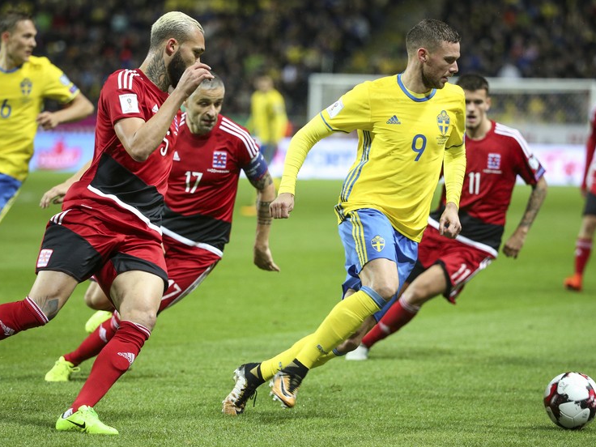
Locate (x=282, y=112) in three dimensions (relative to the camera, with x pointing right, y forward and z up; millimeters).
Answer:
(-341, 42126, 2401)

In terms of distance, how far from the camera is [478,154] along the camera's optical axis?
52.0ft

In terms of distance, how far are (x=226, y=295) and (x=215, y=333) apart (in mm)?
4192

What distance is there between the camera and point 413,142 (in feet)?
37.7

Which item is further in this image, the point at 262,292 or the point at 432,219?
the point at 262,292

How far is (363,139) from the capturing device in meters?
11.8

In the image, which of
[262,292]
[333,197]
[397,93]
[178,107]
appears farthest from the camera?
[333,197]

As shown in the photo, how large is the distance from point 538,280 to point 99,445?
15.9 metres

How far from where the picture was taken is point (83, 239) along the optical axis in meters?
9.96

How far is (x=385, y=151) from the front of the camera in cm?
1154

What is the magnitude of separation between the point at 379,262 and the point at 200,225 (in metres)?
2.57

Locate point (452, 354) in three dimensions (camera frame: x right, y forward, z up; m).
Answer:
(1.24, 15.64, -1.05)

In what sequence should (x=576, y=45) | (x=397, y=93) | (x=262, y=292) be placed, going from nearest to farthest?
(x=397, y=93) → (x=262, y=292) → (x=576, y=45)

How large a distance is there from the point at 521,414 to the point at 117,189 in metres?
2.89

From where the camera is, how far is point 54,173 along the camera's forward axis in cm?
5282

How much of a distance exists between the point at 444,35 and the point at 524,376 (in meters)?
3.40

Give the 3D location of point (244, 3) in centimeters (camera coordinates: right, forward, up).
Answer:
(-198, 7201, 810)

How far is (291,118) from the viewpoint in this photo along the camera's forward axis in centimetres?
6034

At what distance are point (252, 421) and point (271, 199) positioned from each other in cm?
237

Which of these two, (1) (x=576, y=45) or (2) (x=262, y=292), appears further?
(1) (x=576, y=45)

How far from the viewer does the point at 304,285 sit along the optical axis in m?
22.7

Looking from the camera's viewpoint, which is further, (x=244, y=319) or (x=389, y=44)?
(x=389, y=44)

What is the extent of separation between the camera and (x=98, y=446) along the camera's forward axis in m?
9.12
